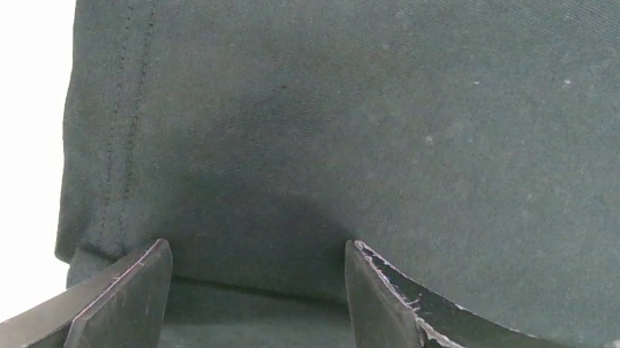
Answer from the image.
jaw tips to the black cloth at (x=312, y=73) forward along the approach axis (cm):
2.8
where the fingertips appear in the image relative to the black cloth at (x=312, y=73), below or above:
below
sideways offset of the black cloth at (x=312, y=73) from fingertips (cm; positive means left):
-1.8
